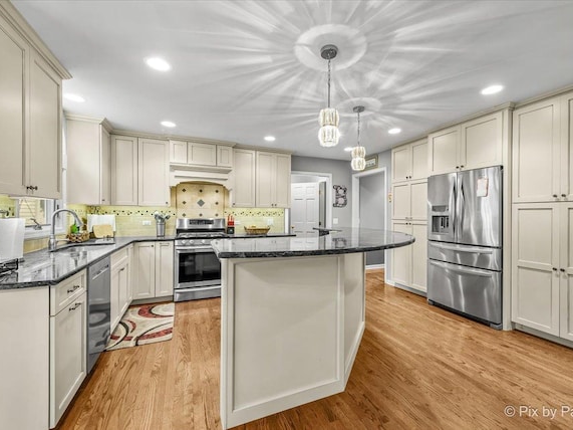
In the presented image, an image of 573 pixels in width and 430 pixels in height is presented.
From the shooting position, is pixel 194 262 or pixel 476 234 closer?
pixel 476 234

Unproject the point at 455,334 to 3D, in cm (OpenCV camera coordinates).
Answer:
(187, 131, 284)

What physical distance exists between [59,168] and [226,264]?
203 cm

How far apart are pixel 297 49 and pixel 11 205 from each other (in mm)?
2761

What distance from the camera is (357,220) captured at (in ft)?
19.4

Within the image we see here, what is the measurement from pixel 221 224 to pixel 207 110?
81.7 inches

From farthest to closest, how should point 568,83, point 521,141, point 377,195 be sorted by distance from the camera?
1. point 377,195
2. point 521,141
3. point 568,83

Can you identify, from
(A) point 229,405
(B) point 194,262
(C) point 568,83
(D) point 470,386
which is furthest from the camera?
(B) point 194,262

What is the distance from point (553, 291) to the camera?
101 inches

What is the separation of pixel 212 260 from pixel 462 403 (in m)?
3.38

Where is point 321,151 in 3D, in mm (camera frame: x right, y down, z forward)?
(692, -1234, 5107)

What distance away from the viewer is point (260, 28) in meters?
1.79

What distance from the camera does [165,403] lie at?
1889 mm

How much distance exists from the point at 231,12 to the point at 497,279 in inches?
145

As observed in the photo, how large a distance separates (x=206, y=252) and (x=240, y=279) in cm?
265

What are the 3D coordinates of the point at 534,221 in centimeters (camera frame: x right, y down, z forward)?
(269, 7, 273)

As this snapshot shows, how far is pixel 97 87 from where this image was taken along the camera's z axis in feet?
9.00

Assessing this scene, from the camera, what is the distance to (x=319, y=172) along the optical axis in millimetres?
5711

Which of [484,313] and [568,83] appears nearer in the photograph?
[568,83]

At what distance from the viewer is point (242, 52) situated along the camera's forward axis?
2072 millimetres

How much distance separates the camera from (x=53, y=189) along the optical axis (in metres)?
2.39

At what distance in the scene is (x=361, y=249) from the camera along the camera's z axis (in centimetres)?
155
